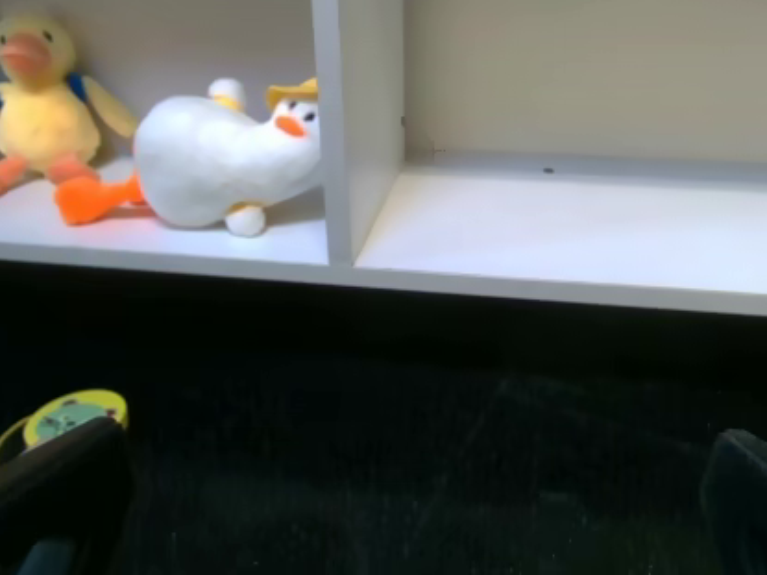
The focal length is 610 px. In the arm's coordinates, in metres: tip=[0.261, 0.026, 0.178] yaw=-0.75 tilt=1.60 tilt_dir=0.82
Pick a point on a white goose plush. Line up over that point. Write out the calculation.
White goose plush: pixel (222, 165)
Spot straight below the gripper: below the image
Error right in the image ~ -0.115 m
Error up in the image ~ 0.243 m
Image right, in the arm's axes = (cos(yaw), sin(yaw)) = (cos(-0.75), sin(-0.75)) = (0.732, -0.682)
Image up, in the arm's axes = (-sin(yaw), cos(yaw)) = (0.682, 0.732)
Move = error right * image right + error up * image up = -0.115 * (0.732, -0.682) + 0.243 * (0.682, 0.732) = (0.082, 0.256) m
Target = tip + move = (0.261, 0.026) + (0.082, 0.256) = (0.343, 0.282) m
Distance to move = sqrt(0.082**2 + 0.256**2) = 0.269 m
Lined up before the move (within 0.02 m)? 0.269 >= 0.02, so no
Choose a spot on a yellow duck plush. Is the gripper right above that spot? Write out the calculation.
Yellow duck plush: pixel (41, 102)
Spot straight below the gripper: below the image
Error right in the image ~ -0.270 m
Error up in the image ~ 0.336 m
Image right, in the arm's axes = (cos(yaw), sin(yaw)) = (cos(-0.75), sin(-0.75)) = (0.732, -0.682)
Image up, in the arm's axes = (-sin(yaw), cos(yaw)) = (0.682, 0.732)
Move = error right * image right + error up * image up = -0.270 * (0.732, -0.682) + 0.336 * (0.682, 0.732) = (0.032, 0.430) m
Target = tip + move = (0.261, 0.026) + (0.032, 0.430) = (0.293, 0.456) m
Distance to move = sqrt(0.032**2 + 0.430**2) = 0.431 m
Lined up (within 0.02 m)? 0.431 >= 0.02, so no
